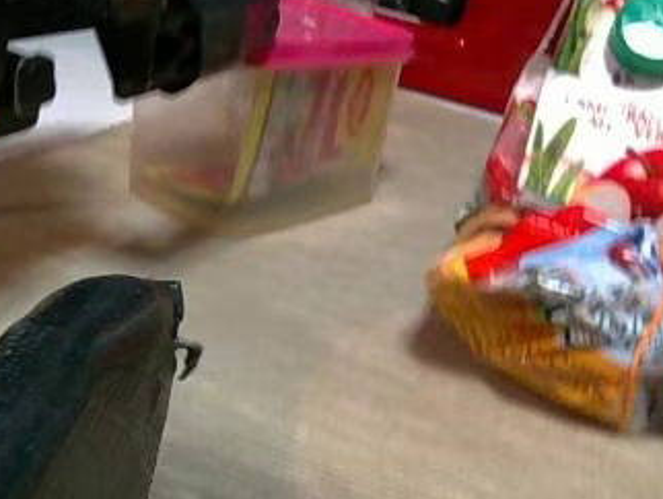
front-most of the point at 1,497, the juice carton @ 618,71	the point at 1,497
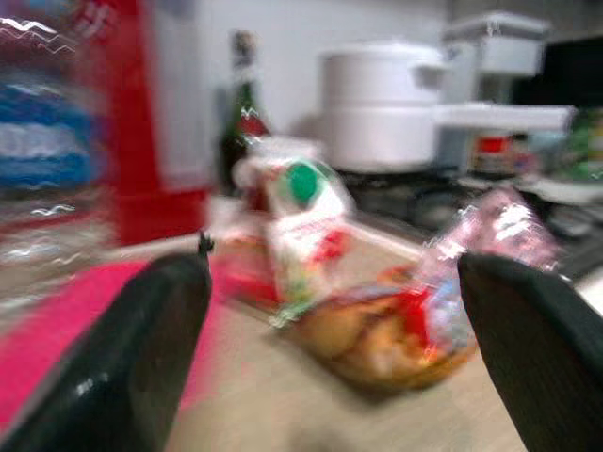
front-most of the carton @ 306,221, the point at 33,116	the point at 33,116
